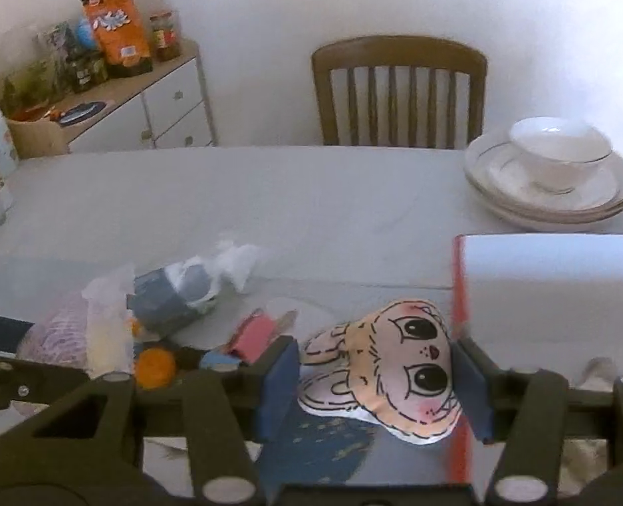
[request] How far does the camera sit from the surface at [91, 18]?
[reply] 115.2 cm
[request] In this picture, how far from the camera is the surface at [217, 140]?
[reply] 152.0 cm
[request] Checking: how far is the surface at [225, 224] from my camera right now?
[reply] 59.4 cm
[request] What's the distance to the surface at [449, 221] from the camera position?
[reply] 53.8 cm
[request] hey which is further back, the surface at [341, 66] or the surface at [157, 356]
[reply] the surface at [341, 66]
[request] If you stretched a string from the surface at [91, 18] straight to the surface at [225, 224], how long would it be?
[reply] 96.1 cm
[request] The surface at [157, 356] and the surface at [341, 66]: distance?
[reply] 101.1 cm
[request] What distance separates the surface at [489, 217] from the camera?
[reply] 53.4 cm
